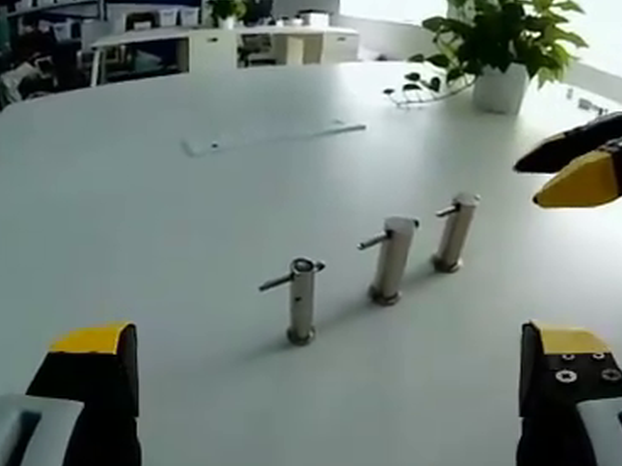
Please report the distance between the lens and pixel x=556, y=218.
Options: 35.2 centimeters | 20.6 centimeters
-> 35.2 centimeters
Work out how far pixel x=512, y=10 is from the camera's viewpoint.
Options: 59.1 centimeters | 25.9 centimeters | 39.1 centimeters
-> 59.1 centimeters
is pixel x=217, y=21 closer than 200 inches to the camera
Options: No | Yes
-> Yes
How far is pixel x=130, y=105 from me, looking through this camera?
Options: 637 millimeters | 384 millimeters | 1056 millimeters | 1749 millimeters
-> 637 millimeters
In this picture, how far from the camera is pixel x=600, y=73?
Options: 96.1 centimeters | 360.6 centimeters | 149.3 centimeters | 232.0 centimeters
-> 149.3 centimeters
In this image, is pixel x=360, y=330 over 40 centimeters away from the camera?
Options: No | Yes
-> No
